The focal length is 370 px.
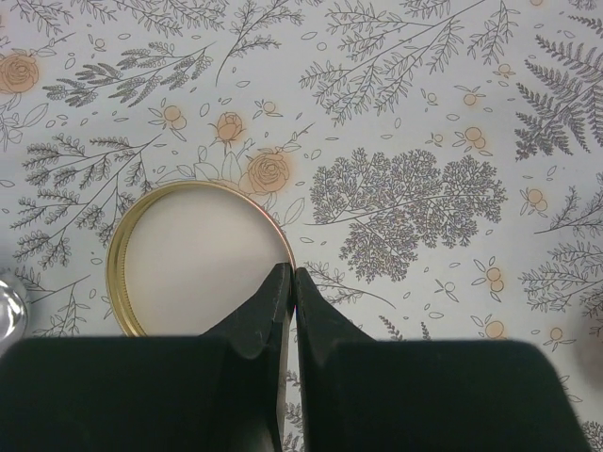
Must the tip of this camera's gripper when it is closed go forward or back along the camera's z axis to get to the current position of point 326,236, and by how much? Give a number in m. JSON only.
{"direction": "forward", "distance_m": 0.092}

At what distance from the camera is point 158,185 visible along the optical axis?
9.40 inches

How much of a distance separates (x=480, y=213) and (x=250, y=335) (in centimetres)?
21.8

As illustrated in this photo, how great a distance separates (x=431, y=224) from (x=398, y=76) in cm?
10.2

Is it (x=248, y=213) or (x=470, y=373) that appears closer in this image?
(x=470, y=373)

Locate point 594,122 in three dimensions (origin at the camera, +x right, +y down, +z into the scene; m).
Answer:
(0.209, -0.074, 0.254)

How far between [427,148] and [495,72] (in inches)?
2.89

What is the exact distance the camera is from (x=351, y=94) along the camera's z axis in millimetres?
247

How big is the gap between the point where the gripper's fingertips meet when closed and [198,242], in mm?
41

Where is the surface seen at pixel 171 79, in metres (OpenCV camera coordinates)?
(-0.081, -0.099, 0.242)

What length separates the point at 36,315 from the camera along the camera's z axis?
231 millimetres

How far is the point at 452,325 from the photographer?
0.795ft

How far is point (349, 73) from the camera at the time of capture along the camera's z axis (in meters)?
0.248

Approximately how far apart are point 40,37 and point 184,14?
9.5 cm

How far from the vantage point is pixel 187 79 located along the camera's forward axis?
0.243 m

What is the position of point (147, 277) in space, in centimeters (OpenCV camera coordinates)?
(-6.3, 2.1, 15.9)

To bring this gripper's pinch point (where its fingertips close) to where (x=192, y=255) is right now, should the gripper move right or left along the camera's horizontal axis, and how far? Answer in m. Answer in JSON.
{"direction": "left", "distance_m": 0.041}

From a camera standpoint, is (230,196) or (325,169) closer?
(230,196)

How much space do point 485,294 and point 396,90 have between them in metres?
0.149

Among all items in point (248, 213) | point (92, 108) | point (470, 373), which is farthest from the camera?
point (92, 108)

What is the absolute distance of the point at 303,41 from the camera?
0.247 meters

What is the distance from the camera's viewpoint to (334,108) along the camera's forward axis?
24.6cm

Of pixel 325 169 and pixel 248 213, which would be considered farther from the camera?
pixel 325 169

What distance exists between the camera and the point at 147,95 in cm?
24.1

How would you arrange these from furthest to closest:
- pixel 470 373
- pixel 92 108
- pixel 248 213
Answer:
pixel 92 108
pixel 248 213
pixel 470 373

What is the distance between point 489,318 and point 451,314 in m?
0.026

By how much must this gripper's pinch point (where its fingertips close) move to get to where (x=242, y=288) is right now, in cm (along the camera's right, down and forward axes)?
(-2.0, 0.6, 0.3)
